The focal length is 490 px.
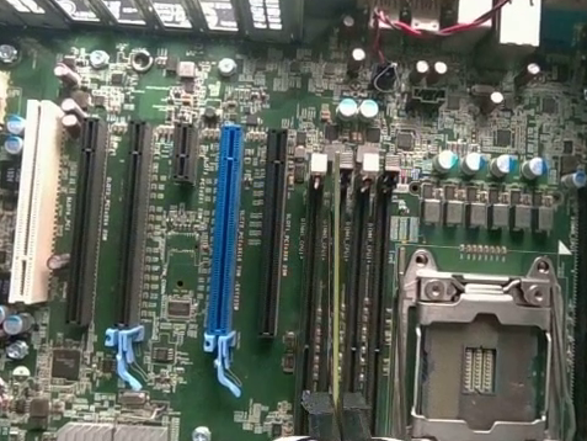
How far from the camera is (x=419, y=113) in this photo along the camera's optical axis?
0.727ft

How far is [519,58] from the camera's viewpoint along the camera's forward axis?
0.689ft

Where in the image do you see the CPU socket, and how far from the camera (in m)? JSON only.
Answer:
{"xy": [479, 354], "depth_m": 0.212}

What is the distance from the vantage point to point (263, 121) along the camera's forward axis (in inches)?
8.75

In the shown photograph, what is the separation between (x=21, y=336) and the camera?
216mm

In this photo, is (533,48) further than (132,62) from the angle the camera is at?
No

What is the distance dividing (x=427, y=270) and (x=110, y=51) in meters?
0.176

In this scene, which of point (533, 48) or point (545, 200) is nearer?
point (533, 48)

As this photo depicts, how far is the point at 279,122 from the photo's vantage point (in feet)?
0.729

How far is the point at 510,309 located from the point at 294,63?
0.482 ft

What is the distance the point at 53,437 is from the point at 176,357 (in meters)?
0.064

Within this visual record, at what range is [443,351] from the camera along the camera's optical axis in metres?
0.211

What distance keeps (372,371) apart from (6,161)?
186 millimetres

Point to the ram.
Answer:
[336, 293]

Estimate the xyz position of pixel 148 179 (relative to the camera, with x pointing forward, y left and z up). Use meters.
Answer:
(0.219, 0.065, 0.018)

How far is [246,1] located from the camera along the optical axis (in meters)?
0.191

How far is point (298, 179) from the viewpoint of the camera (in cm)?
21.9

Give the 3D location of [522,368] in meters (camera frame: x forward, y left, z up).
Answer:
(0.211, -0.102, -0.066)
